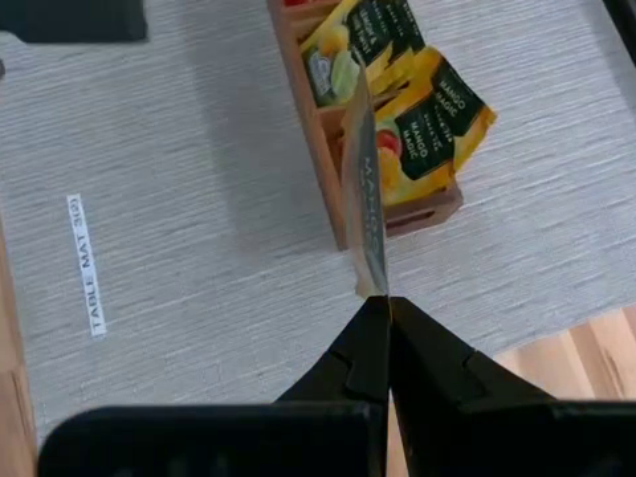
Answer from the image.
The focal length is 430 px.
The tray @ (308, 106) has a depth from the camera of 0.279 m.
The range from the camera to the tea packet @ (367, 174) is 0.118 m.
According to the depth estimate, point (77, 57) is 0.336 m from the camera.
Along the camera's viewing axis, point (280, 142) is 0.318 m out.
